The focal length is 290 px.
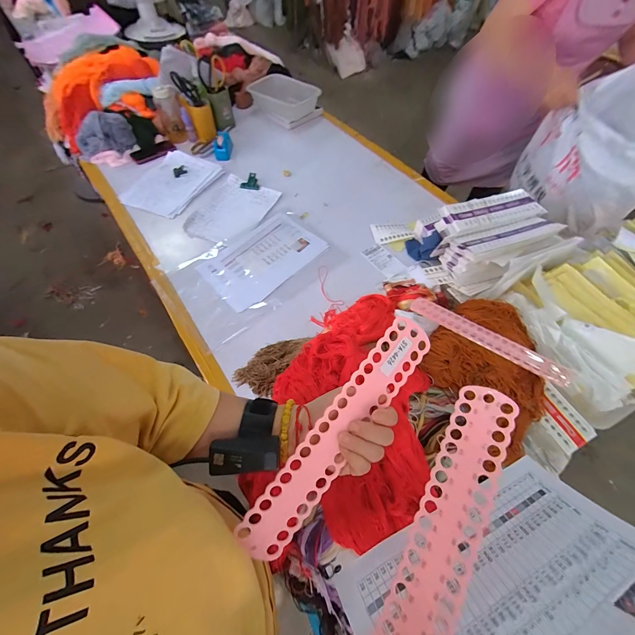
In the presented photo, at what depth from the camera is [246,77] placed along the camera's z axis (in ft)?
4.32

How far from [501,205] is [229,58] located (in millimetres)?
1380

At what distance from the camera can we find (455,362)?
53.2cm

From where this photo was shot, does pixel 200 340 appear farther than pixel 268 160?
No

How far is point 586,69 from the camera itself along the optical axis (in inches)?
36.84

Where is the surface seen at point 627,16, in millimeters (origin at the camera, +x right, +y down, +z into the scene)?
(811, -787, 760)

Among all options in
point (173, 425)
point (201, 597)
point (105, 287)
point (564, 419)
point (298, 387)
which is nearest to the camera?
point (201, 597)

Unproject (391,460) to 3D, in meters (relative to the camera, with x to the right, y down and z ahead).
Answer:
(0.113, 0.218, 0.442)

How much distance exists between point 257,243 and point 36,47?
55.20 inches

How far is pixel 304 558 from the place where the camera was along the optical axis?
0.41 meters

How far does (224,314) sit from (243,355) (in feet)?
0.44

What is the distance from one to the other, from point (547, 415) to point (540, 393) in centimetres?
5.5

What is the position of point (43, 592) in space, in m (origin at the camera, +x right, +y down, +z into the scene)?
(-0.127, 0.128, 0.135)

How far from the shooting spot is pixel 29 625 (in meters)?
0.13

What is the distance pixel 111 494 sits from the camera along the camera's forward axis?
0.19 metres

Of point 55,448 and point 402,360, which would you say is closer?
point 55,448

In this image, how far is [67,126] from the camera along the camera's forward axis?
101.9 centimetres

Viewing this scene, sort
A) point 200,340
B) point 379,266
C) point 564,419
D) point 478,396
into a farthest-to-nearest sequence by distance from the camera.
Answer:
point 379,266 > point 200,340 > point 564,419 > point 478,396

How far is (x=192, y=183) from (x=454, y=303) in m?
0.96

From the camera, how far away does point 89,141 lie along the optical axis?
104.5 centimetres

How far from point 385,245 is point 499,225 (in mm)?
308

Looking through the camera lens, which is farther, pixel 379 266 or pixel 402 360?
pixel 379 266

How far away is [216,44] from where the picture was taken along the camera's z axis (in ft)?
4.50
